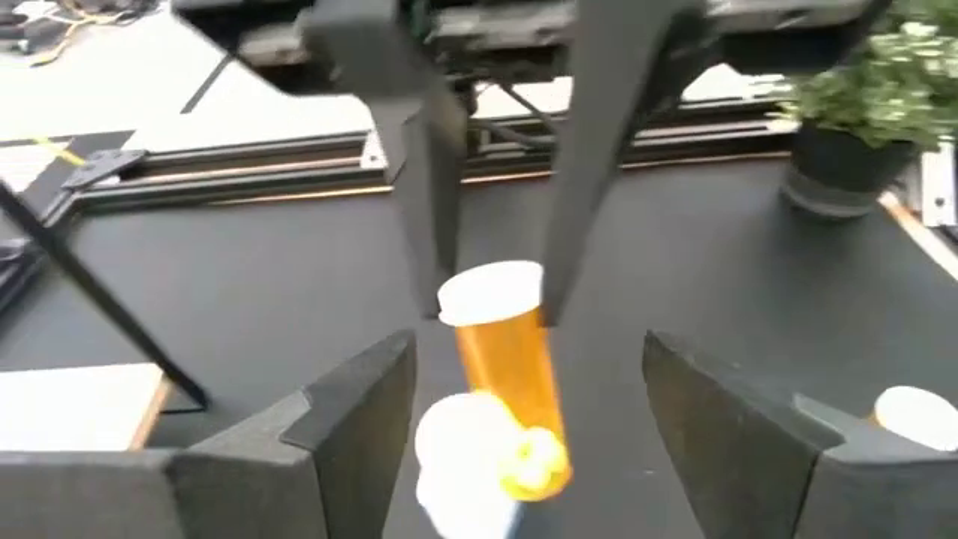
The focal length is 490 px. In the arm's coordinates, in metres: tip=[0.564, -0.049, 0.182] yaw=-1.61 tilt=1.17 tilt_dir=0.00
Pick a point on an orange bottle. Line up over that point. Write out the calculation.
Orange bottle: at (506, 367)
Where the gripper would land: (531, 450)
Offset right in the picture ≈ -0.005 m
Offset up in the picture ≈ 0.010 m
Picture right, in the arm's axes = (cos(yaw), sin(yaw)) = (cos(-1.61), sin(-1.61)) = (-0.039, -0.999)
Picture up, in the arm's axes = (-sin(yaw), cos(yaw)) = (0.999, -0.039)
Move = offset right · picture right + offset up · picture up = -0.005 · (-0.039, -0.999) + 0.010 · (0.999, -0.039) = (0.010, 0.005) m
Target = tip + move = (0.564, -0.049) + (0.010, 0.005) = (0.574, -0.044) m
Length of the move = √(0.010² + 0.005²) = 0.011 m
Lined up already (within 0.02 m)? 0.011 < 0.02, so yes
